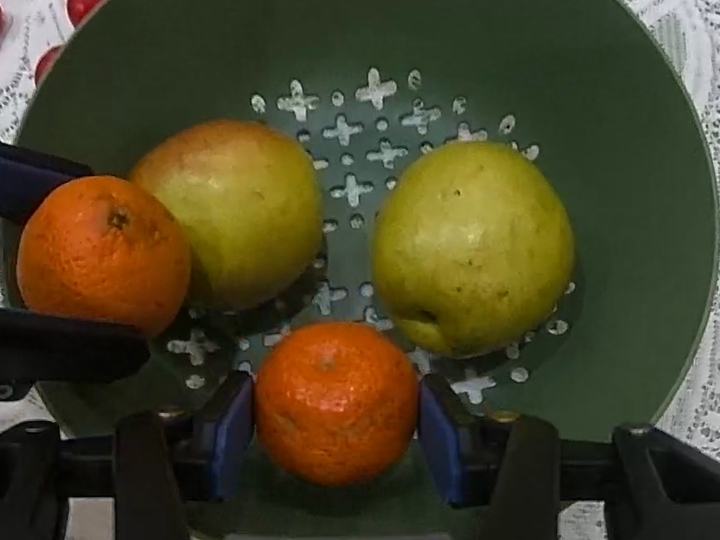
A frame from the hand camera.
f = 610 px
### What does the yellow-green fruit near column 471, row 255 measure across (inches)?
My estimate is 2.4 in.

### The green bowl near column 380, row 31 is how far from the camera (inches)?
Maybe 8.8 in.

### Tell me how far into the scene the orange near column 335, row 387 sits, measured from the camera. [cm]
Its depth is about 13.2 cm.

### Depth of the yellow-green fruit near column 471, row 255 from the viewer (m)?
0.161 m from the camera.

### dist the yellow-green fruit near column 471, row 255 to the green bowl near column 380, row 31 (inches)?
Straight line: 4.2 in.

